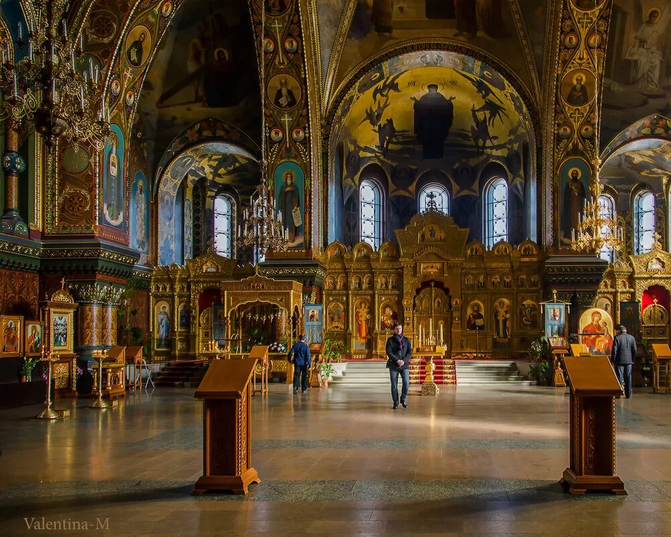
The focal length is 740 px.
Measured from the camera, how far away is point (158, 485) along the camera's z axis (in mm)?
6566

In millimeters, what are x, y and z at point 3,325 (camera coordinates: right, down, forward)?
(-6273, 1072, 14031)

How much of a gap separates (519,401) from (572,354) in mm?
2353

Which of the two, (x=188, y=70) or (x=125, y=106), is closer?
(x=125, y=106)

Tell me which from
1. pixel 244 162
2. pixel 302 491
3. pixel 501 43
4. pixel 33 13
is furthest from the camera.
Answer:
pixel 244 162

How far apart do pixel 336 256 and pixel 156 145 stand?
7.32m

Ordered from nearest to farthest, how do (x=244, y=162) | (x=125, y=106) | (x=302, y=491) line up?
(x=302, y=491) → (x=125, y=106) → (x=244, y=162)

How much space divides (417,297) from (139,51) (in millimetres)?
11882

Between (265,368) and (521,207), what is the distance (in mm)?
14687

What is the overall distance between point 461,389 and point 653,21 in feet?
40.9

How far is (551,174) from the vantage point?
22.4m

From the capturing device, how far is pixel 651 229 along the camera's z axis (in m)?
27.9

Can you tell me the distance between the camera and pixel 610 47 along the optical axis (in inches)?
886

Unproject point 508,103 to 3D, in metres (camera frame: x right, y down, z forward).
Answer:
(5.87, -5.60, 25.12)

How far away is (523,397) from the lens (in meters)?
15.2

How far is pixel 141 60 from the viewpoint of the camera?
57.1ft

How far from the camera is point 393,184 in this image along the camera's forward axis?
29.8 meters

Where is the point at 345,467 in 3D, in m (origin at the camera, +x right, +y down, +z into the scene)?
(0.10, 1.96, 7.32)

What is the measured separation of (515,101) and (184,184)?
12.4 m

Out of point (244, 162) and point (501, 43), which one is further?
point (244, 162)

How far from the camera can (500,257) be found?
24.0 m

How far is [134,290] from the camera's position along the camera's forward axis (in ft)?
77.0

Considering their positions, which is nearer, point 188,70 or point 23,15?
point 23,15
